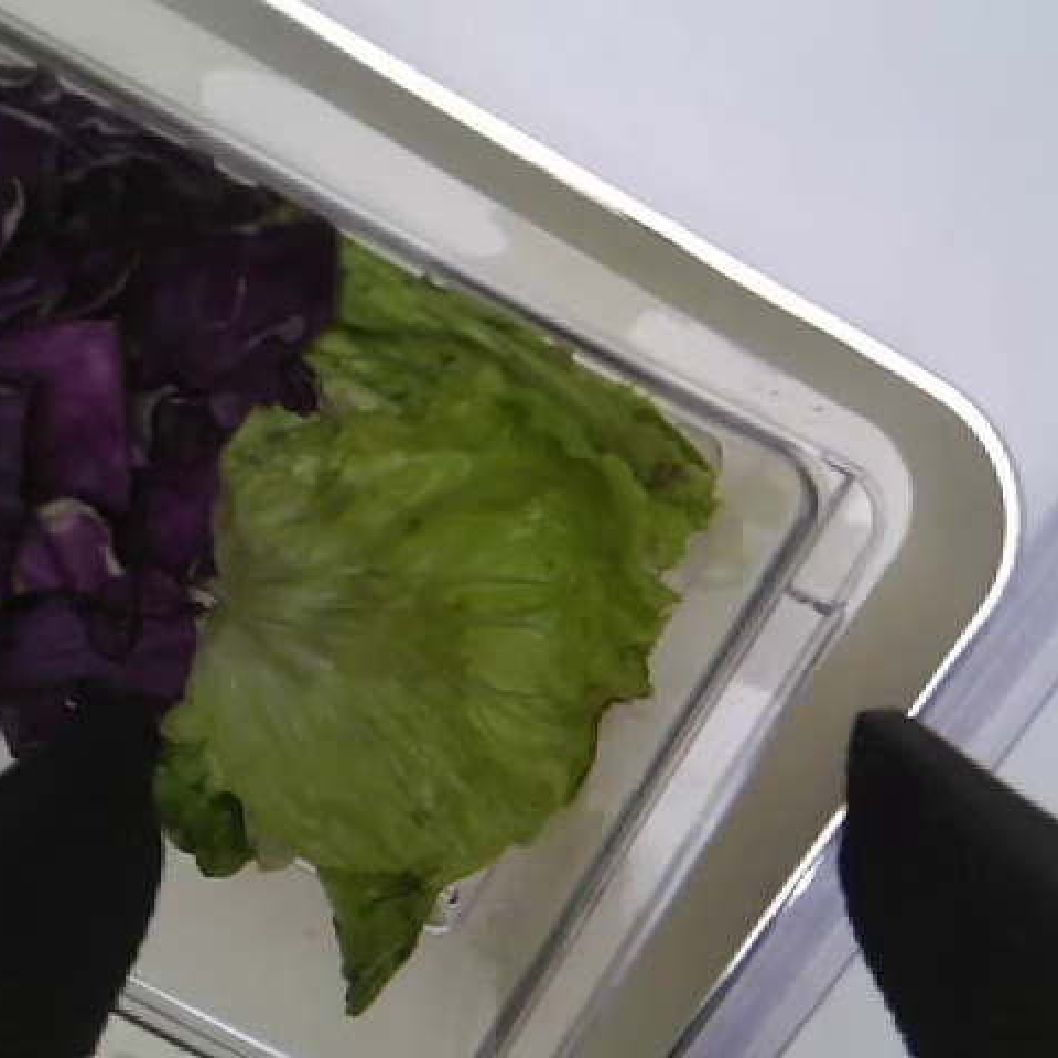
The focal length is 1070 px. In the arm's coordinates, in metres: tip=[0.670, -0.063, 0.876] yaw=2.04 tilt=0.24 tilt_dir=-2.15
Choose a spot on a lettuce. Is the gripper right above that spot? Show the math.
Lettuce: pixel (433, 640)
Spot straight below the gripper: (544, 616)
Offset right in the picture: about -0.018 m
Offset up in the picture: about -0.003 m
Picture right, in the arm's axes = (cos(yaw), sin(yaw)) = (cos(2.04), sin(2.04)) = (-0.452, 0.892)
Picture up, in the arm's axes = (-sin(yaw), cos(yaw)) = (-0.892, -0.452)
Move = offset right * picture right + offset up * picture up = -0.018 * (-0.452, 0.892) + (-0.003) * (-0.892, -0.452) = (0.011, -0.015) m
Target = tip + move = (0.670, -0.063) + (0.011, -0.015) = (0.681, -0.078) m
Distance to move = sqrt(0.011^2 + (-0.015)^2) = 0.019 m
Lined up (within 0.02 m)? 0.019 < 0.02, so yes
